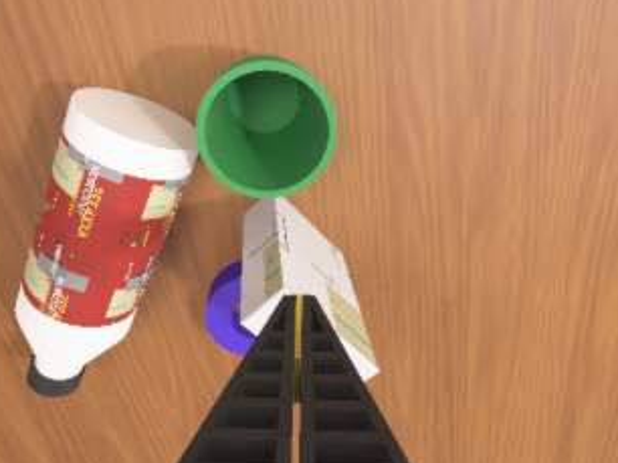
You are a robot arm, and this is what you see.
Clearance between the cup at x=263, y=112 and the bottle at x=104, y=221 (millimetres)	7
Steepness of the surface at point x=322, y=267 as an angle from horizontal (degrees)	90
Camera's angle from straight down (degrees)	30
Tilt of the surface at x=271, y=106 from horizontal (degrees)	0
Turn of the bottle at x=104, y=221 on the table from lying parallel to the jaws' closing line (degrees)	66
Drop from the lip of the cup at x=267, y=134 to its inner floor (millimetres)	61
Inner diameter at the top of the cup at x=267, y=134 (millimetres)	50
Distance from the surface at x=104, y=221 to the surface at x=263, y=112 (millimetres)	97
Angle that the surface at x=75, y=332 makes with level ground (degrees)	12
